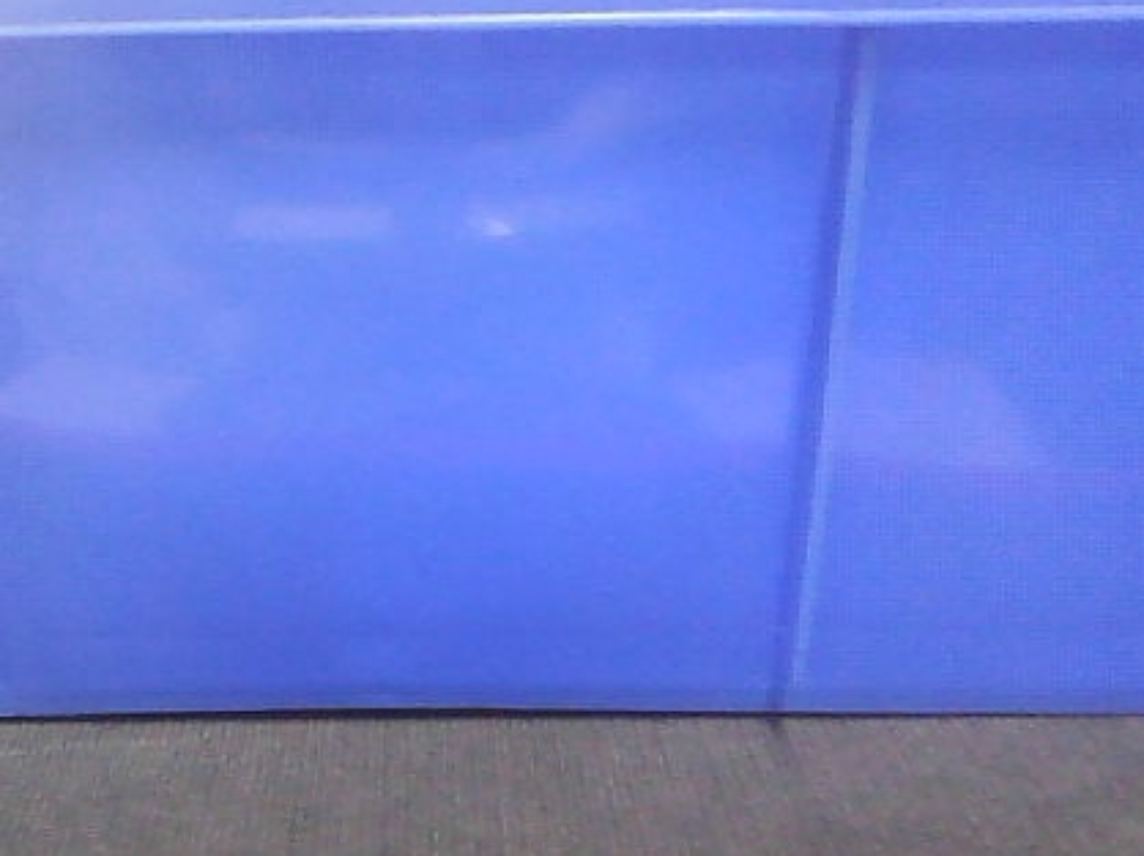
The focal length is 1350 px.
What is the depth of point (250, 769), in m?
0.308
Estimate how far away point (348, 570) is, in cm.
30.2
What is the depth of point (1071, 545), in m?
0.300
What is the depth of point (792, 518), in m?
0.296
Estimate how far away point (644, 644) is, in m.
0.308
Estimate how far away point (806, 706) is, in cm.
31.8
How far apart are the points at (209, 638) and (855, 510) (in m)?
0.149
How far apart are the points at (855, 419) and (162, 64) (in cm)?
15.9
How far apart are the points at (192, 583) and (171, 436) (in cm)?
3.7
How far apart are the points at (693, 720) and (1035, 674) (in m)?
0.079
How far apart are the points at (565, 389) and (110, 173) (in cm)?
10.1
